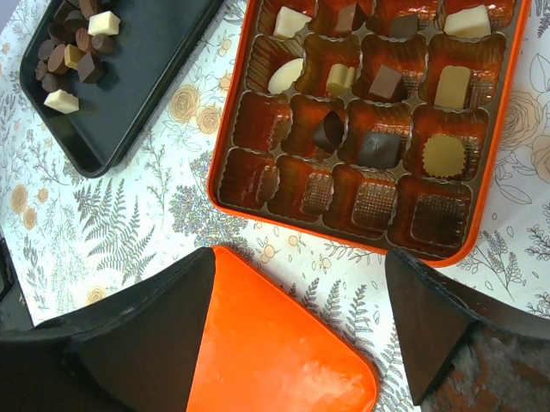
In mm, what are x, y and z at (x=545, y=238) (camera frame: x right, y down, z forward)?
(165, 20, 213)

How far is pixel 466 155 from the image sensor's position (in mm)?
226

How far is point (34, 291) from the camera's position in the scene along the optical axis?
0.482m

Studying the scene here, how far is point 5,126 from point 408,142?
1.910ft

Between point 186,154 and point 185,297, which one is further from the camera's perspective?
point 186,154

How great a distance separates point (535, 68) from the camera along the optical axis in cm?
22.5

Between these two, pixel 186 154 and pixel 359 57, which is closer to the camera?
pixel 359 57

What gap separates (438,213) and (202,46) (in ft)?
0.914

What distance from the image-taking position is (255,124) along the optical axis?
11.37 inches

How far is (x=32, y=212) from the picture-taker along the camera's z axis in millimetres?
503

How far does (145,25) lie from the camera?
0.422 m

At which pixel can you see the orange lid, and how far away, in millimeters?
(278,344), 295 millimeters

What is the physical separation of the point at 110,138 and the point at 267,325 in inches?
11.14

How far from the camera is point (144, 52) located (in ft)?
1.374

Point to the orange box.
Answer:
(223, 164)

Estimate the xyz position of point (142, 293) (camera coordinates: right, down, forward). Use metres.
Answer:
(-0.034, 0.023, 0.098)

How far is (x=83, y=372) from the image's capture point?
63 millimetres

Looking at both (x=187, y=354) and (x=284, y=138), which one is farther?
(x=284, y=138)

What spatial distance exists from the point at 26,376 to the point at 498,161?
25.8 centimetres
